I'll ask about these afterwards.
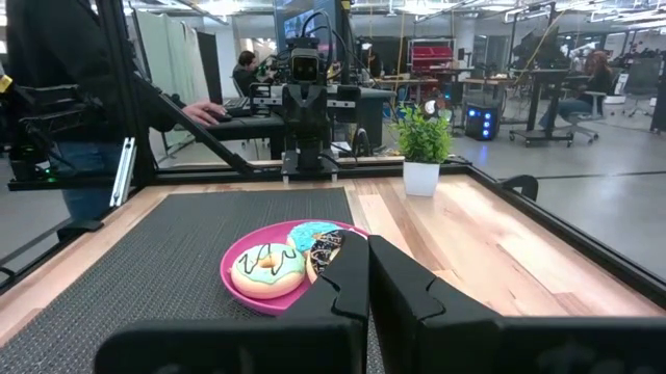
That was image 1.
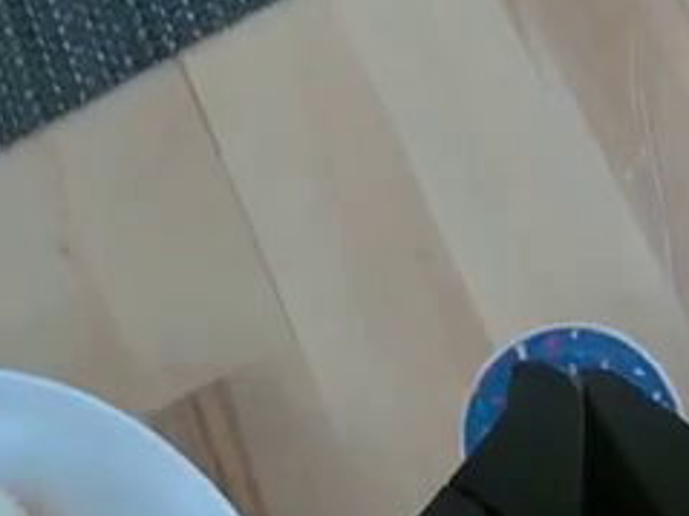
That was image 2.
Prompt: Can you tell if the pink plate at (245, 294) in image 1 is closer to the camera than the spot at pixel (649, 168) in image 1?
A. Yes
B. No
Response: A. Yes

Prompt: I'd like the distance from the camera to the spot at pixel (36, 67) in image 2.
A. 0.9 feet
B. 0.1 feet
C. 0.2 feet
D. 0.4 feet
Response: A. 0.9 feet

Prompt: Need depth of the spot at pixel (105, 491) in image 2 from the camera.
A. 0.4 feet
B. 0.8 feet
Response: B. 0.8 feet

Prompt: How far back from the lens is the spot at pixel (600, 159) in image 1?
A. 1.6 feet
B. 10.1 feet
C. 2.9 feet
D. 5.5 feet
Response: B. 10.1 feet

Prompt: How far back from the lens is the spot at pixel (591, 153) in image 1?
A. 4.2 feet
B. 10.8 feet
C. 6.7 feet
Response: B. 10.8 feet

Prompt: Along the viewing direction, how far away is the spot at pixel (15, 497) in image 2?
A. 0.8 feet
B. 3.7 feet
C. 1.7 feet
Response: A. 0.8 feet

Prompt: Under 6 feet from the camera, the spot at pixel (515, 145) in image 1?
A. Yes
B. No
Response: B. No

